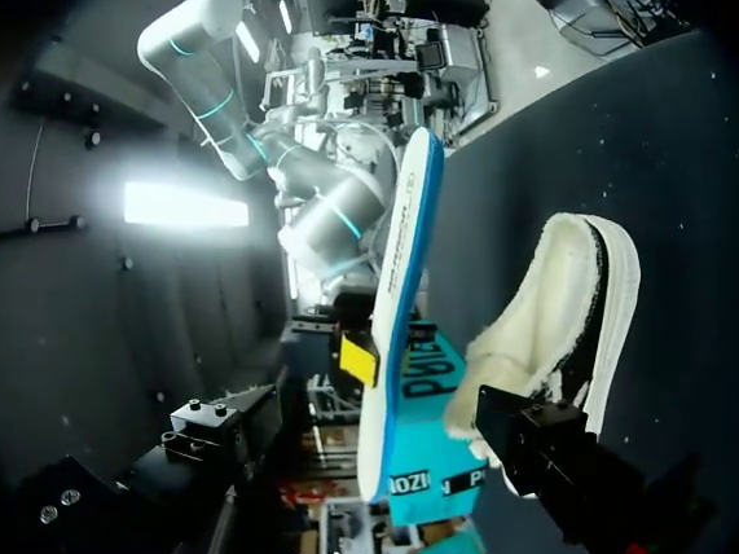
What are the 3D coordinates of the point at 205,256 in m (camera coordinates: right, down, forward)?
(-2.198, -0.303, 3.188)

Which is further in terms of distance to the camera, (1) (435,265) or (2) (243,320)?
(2) (243,320)

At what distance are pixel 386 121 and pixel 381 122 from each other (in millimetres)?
76

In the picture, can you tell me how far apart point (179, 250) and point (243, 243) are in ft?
5.313

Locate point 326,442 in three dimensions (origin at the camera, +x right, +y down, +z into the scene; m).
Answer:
(-0.649, 2.418, 3.477)

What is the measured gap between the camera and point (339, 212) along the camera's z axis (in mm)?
380

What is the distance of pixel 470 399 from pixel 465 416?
0.015 m

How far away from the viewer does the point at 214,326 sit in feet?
11.267

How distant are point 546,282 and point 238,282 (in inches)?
179.65

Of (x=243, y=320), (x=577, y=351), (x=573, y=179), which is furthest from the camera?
(x=243, y=320)

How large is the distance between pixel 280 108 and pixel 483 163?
1.282 m

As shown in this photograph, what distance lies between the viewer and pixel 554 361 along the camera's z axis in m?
0.123

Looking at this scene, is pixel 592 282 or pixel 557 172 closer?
pixel 592 282

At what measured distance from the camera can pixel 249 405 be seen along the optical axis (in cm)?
7.8

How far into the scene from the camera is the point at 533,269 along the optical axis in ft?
0.589

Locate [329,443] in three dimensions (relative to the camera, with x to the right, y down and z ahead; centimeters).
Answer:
(-60.8, 242.6, 345.7)

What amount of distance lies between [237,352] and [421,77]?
4.536 metres

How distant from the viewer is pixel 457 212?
18.71 inches

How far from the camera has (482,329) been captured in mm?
390

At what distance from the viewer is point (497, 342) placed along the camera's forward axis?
0.191 m

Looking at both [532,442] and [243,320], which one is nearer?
[532,442]

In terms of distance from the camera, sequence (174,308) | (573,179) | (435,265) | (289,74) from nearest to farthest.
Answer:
(573,179) < (435,265) < (289,74) < (174,308)

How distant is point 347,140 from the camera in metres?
4.099
